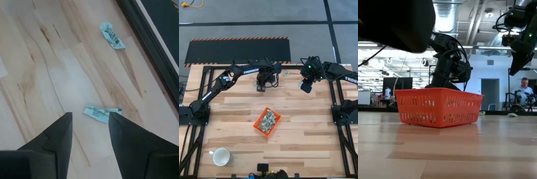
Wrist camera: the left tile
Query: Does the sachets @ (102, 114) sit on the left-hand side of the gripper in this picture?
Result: No
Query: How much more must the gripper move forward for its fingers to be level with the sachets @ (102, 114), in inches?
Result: 4.9
